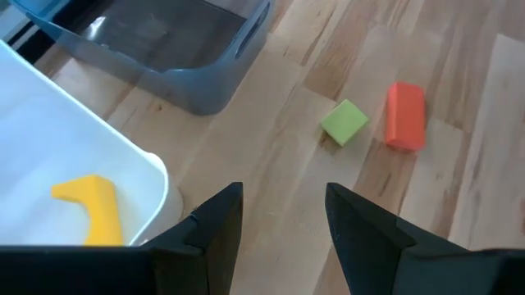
Q1. After rotating the picture a whole turn, is the yellow block at 90,209 on the left or right of the green block at 343,120?
A1. left

Q2. Looking from the camera, on which side of the red block at 404,115 would you fail to find the yellow block at 90,209, left or right?
A2. right

Q3. If the photo is trimmed a little at a time from the top, which of the red block at 404,115 or the yellow block at 90,209 gets cut off first?
A3. the red block

